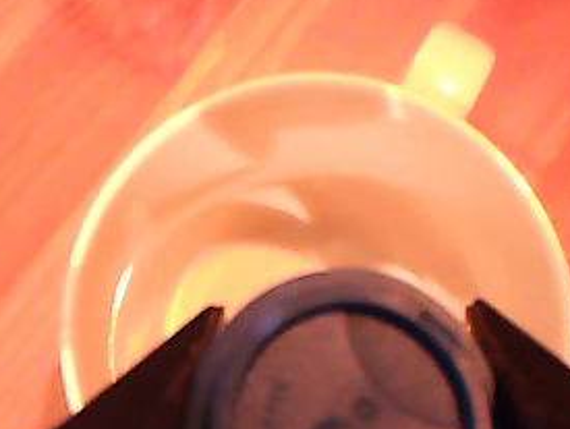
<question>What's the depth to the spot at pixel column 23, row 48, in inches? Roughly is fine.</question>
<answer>Somewhere near 10 in.</answer>
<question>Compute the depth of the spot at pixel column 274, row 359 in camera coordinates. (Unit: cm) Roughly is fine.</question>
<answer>I'd estimate 10 cm.</answer>
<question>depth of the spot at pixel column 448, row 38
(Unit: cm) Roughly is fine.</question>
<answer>I'd estimate 18 cm.</answer>
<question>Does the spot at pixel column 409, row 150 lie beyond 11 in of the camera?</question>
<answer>Nope.</answer>
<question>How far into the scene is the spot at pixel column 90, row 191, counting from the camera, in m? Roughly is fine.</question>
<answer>I'd say 0.24 m.</answer>
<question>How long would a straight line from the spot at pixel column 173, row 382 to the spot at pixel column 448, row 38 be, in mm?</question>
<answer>102 mm or so.</answer>
